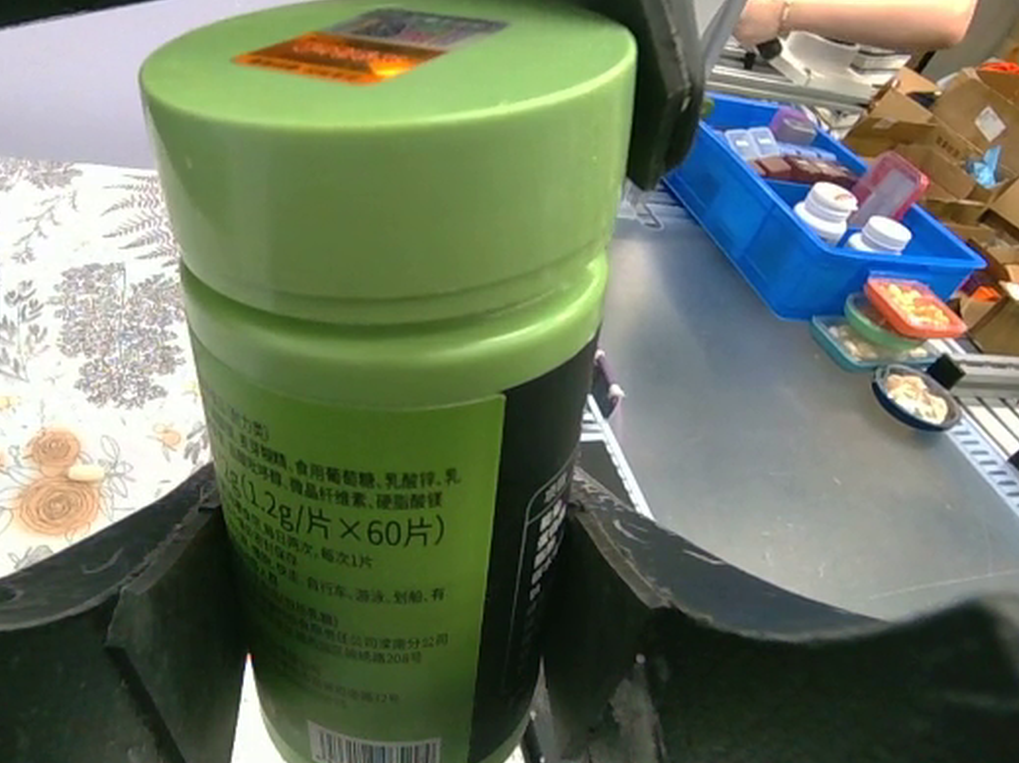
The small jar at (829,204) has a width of 2 inches.
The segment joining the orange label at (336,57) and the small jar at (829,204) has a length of 30 inches.
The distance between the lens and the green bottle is 2 inches.
